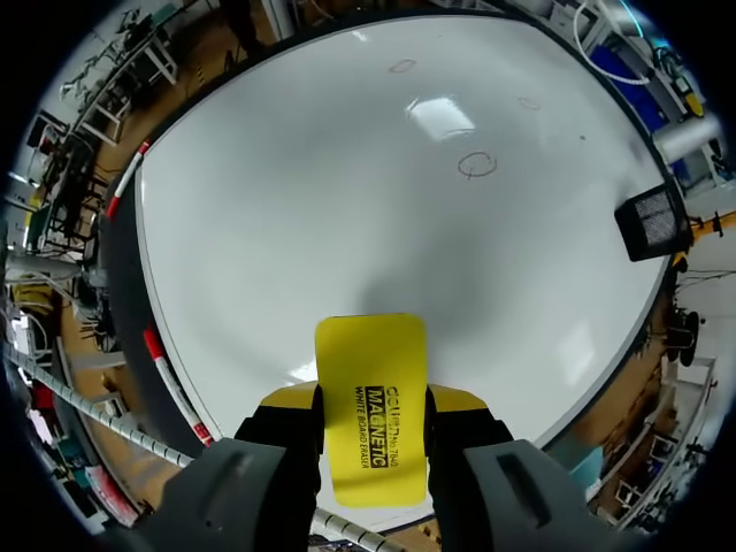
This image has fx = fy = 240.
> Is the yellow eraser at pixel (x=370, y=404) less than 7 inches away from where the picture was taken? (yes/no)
Yes
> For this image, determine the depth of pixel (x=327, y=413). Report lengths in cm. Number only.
9.3
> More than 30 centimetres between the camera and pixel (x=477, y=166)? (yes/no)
No
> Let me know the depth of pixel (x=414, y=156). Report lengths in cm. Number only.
18.8
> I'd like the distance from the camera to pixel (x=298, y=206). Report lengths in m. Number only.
0.187
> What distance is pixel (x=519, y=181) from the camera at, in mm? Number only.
184
